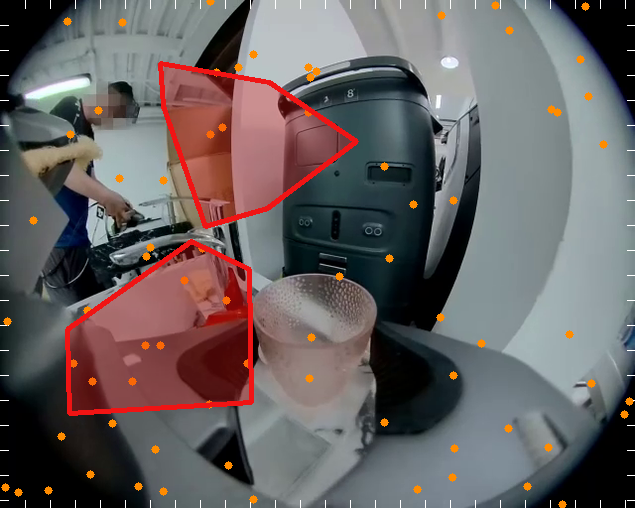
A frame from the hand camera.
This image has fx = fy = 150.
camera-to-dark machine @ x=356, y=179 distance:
41 centimetres
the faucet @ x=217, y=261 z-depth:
16 centimetres
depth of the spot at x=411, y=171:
34 centimetres
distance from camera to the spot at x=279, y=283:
10 centimetres
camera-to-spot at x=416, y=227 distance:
39 centimetres
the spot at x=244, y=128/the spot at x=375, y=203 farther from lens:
the spot at x=244, y=128
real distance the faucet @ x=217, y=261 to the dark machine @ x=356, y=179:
41 centimetres
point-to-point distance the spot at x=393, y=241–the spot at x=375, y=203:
12 centimetres
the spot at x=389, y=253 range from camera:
43 centimetres
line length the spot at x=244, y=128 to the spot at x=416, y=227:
81 centimetres
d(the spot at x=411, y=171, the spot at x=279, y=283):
44 centimetres
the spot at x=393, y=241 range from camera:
41 centimetres
